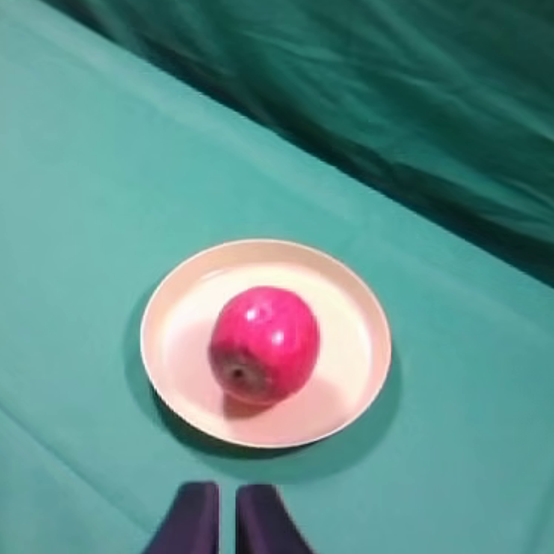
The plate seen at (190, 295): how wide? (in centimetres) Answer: Maybe 18.2 cm.
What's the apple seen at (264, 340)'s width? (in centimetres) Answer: 7.1 cm, roughly.
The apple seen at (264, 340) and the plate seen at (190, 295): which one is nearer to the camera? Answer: The apple, by the look of it.
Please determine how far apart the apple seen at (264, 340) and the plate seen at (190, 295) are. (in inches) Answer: They're about 4.9 in apart.
